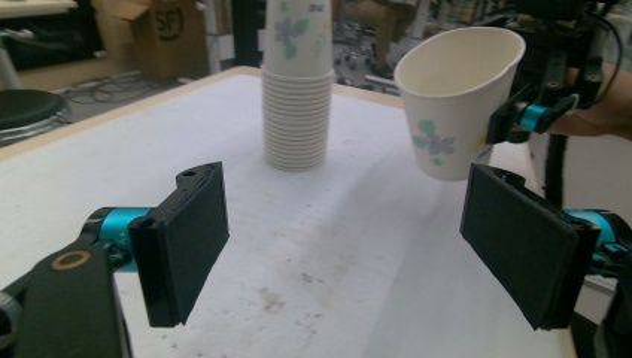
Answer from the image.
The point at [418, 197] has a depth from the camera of 32.7 cm.
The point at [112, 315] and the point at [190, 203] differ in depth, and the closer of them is the point at [112, 315].
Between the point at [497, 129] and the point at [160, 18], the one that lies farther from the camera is the point at [160, 18].
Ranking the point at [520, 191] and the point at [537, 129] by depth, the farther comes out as the point at [537, 129].
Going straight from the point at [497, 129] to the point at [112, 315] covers 20.7 cm.
